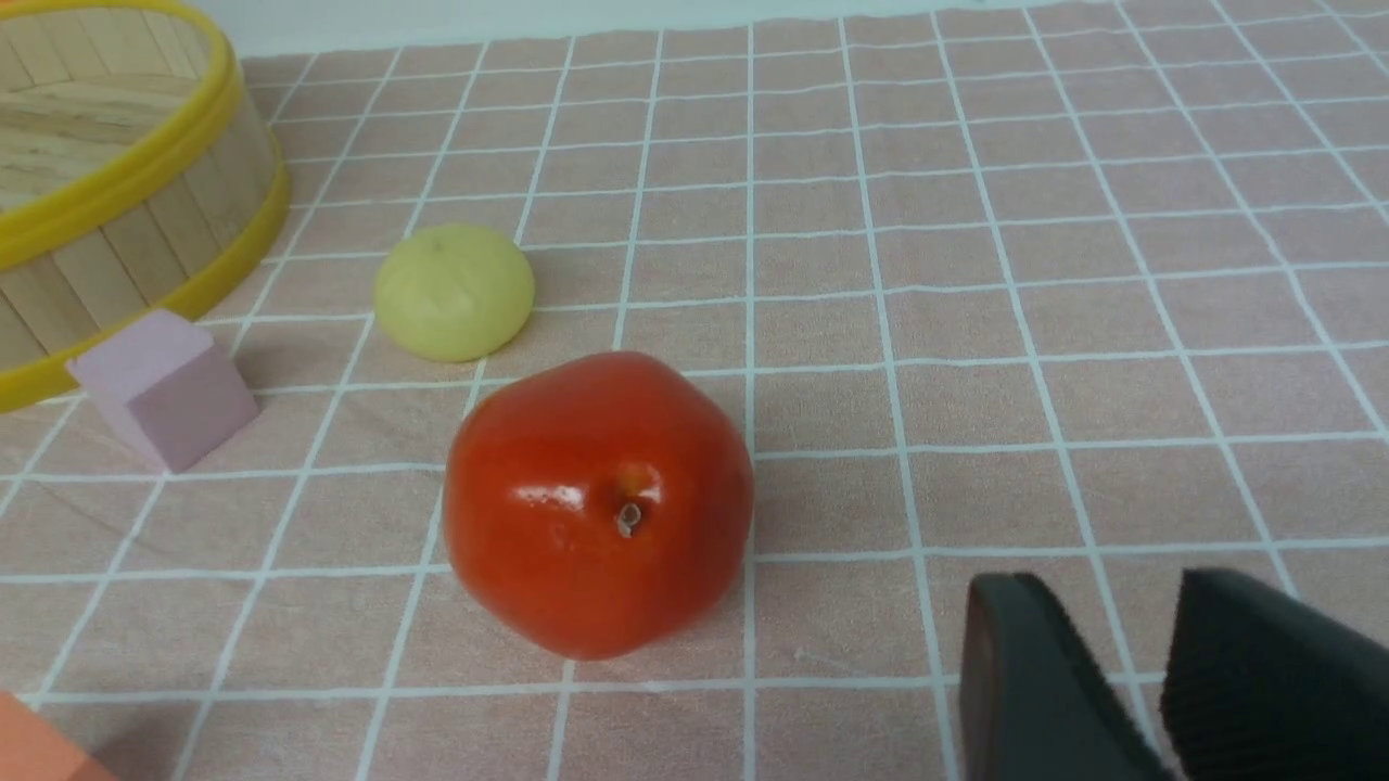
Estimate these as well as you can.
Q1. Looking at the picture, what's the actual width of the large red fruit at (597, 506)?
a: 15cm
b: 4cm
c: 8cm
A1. c: 8cm

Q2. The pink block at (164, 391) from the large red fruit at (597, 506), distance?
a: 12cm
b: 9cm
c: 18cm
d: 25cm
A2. c: 18cm

